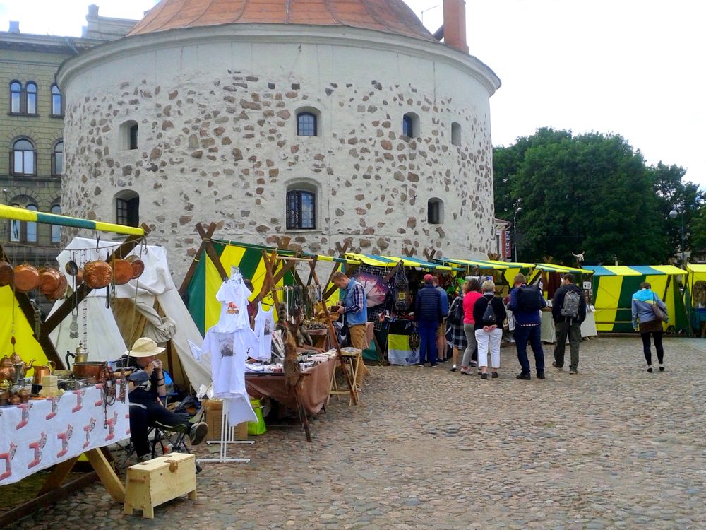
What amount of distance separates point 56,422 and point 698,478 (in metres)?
4.98

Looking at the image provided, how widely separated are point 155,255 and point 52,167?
2794 cm

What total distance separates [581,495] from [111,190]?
14309 mm

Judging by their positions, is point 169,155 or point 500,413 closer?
point 500,413

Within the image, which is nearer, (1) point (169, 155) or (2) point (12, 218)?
(2) point (12, 218)

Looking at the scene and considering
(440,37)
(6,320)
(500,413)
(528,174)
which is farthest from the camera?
(528,174)

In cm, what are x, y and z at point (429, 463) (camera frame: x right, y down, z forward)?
(69, 178, 625)

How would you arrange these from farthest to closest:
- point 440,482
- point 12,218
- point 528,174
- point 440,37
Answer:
point 528,174, point 440,37, point 440,482, point 12,218

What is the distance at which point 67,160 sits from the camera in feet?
60.8

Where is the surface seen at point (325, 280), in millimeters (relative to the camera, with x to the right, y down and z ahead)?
(-642, 375, 16469)

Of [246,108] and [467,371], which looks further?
[246,108]

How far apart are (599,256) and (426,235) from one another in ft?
71.6

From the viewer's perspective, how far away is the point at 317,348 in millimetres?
10055

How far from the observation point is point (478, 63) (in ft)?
62.3

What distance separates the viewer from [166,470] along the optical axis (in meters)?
5.08

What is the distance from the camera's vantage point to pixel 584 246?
1454 inches

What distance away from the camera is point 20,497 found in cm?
541

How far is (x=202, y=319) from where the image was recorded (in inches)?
378

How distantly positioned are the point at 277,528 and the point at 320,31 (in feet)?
45.0

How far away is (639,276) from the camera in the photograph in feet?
66.5

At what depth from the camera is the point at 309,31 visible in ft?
53.3

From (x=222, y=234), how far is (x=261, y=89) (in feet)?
11.5

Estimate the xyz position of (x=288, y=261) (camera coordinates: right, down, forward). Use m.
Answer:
(-0.84, -0.04, 9.08)
